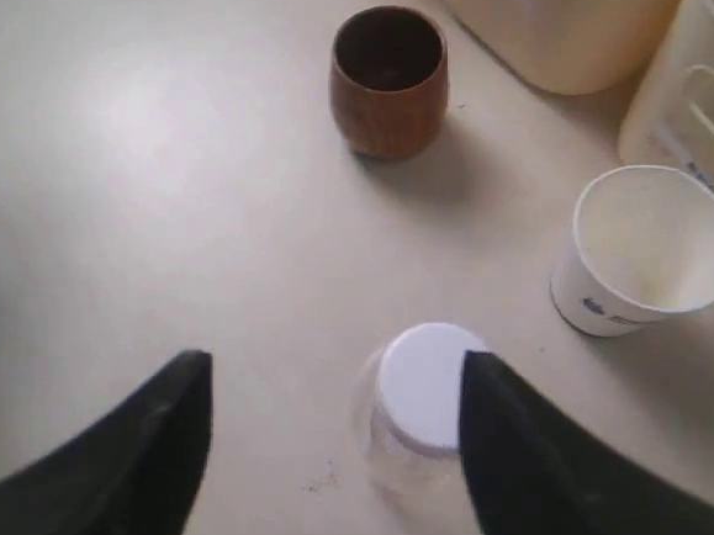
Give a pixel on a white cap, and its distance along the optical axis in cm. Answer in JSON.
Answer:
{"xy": [424, 387], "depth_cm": 19.4}

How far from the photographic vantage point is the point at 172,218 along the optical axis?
1.292 feet

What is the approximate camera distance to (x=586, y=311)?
321 millimetres

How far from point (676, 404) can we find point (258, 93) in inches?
12.84

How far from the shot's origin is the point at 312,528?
322mm

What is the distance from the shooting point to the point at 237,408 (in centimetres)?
34.6

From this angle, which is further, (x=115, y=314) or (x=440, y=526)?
(x=115, y=314)

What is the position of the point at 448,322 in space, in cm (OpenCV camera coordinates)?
(5.3, 3.2, 36.0)

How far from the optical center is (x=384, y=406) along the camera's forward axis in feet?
0.632

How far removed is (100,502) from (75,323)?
1.060ft

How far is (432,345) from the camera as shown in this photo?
0.199m

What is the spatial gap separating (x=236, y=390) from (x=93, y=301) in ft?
0.356

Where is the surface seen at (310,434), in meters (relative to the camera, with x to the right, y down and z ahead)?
(-0.026, 0.091, 0.340)

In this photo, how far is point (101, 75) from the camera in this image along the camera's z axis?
44.2cm

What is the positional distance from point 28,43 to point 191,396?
454 mm

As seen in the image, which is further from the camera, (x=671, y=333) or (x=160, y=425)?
(x=671, y=333)

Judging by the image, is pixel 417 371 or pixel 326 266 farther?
pixel 326 266

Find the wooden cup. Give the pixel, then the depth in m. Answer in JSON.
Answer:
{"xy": [390, 80], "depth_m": 0.395}

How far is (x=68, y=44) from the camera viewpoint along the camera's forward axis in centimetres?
45.5
